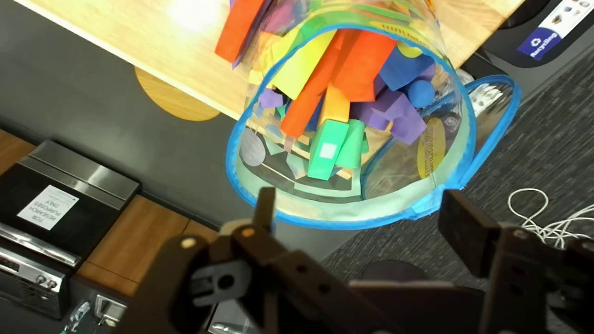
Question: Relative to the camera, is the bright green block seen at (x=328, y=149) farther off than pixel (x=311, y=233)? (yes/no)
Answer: no

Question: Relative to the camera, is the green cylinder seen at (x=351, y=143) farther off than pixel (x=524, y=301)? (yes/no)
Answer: yes

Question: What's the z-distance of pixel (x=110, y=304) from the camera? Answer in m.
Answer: approximately 2.15 m

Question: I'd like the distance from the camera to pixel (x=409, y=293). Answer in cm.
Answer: approximately 9 cm

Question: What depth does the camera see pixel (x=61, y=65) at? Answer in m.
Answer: approximately 2.06 m

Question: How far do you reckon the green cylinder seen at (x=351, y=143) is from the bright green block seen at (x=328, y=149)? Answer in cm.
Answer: approximately 4 cm

